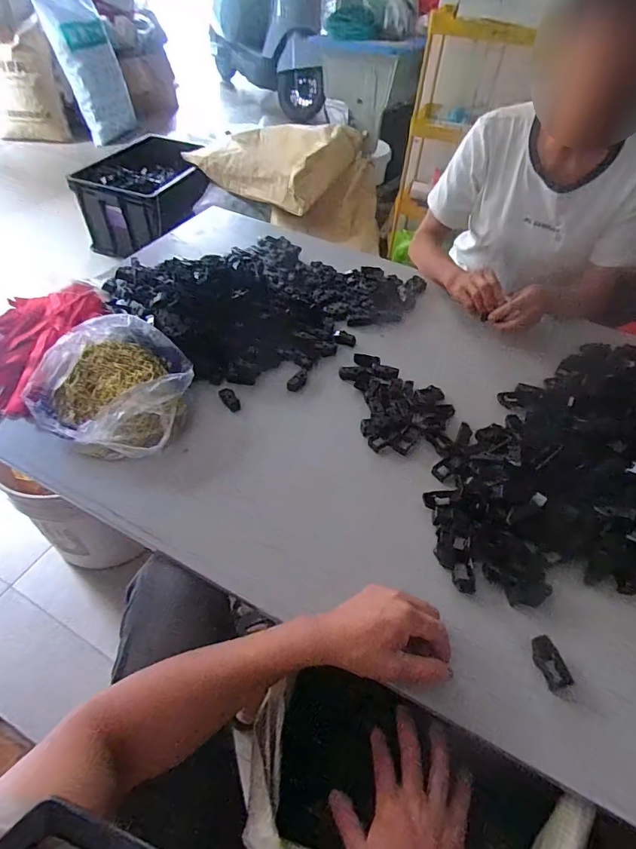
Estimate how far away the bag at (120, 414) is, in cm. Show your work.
Opposite edges: (26, 387), (190, 386)
Physical span ~ 23.8 cm
Span in pixels = sqrt((190 - 26)**2 + (387 - 386)**2) = 164 px
Focal length ~ 440 px
Distance = focal length * physical span / span in pixels = 440 * 23.8 / 164 = 63.9 cm
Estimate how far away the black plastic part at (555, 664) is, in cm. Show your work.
Opposite edges: (535, 637), (565, 691)
Physical span ~ 6.6 cm
Span in pixels = sqrt((565 - 535)**2 + (691 - 637)**2) = 62 px
Distance = focal length * physical span / span in pixels = 440 * 6.6 / 62 = 46.8 cm
